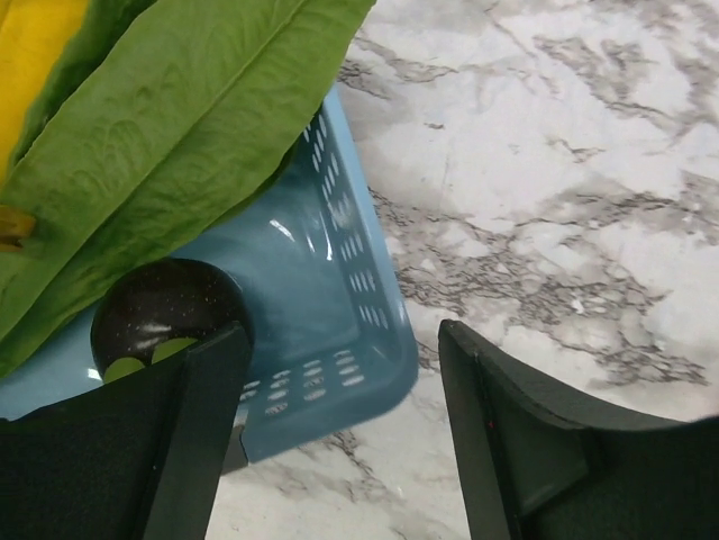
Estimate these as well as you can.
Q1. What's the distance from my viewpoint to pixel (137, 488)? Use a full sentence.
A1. The depth of pixel (137, 488) is 75 millimetres.

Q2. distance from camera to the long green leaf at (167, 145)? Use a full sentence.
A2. The long green leaf at (167, 145) sits 151 millimetres from the camera.

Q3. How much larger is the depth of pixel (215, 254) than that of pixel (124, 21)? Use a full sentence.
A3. Pixel (215, 254) is more remote from the camera than pixel (124, 21) by 65 millimetres.

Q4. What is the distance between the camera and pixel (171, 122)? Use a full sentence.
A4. Relative to the camera, pixel (171, 122) sits at a depth of 149 millimetres.

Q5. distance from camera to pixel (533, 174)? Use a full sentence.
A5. Looking through the camera, pixel (533, 174) is about 245 millimetres away.

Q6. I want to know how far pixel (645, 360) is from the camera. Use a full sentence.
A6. In this image, the depth of pixel (645, 360) is roughly 249 millimetres.

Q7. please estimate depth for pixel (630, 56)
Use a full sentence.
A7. From the viewpoint of this photo, pixel (630, 56) is 255 millimetres away.

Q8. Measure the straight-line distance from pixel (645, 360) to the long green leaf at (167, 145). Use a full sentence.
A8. The real-world distance between pixel (645, 360) and the long green leaf at (167, 145) is approximately 265 millimetres.

